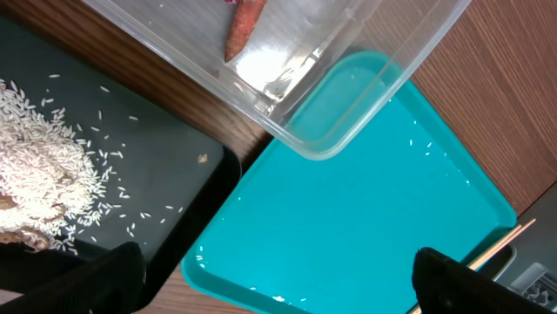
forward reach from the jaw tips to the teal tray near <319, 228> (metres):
0.190
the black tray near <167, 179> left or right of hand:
left
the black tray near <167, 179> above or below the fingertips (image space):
above
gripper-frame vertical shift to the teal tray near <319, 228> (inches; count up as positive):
-5.8
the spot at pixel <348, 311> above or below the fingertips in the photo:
below
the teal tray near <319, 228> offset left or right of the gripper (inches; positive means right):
1.9
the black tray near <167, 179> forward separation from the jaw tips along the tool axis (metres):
0.149
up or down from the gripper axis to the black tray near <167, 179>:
down
